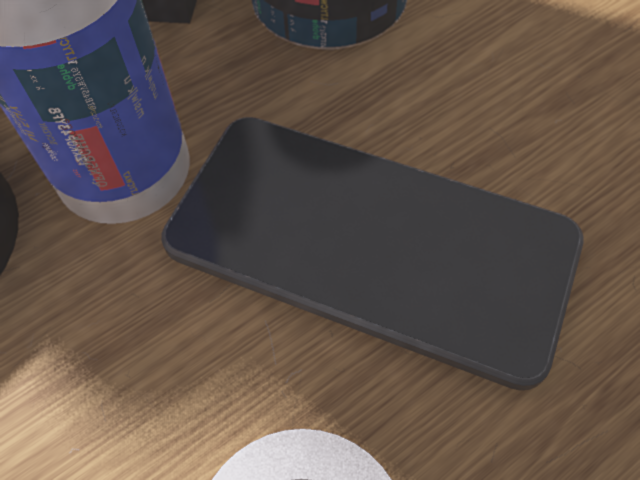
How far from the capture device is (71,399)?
0.727ft

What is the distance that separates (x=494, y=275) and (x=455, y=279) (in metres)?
0.014

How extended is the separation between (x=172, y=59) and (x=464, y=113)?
133 mm

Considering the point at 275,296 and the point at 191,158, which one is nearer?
the point at 275,296

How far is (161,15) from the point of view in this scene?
309 millimetres

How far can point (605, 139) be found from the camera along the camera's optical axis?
0.271 metres

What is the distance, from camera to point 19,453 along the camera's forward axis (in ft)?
0.699

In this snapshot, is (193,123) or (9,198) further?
(193,123)

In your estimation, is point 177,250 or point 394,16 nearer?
point 177,250

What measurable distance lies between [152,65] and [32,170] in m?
0.087

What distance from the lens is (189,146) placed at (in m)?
0.275

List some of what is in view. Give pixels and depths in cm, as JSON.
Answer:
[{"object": "phone", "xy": [382, 249], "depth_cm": 23.8}]

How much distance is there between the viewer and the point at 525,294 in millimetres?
228

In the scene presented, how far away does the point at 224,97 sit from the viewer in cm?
28.8

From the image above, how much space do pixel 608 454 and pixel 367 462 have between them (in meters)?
0.079

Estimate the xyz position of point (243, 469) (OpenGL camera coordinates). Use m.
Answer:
(-0.022, -0.066, -0.190)

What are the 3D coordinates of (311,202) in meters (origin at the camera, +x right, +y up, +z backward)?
(-0.003, 0.014, -0.249)

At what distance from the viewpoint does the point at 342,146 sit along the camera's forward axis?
0.263 meters
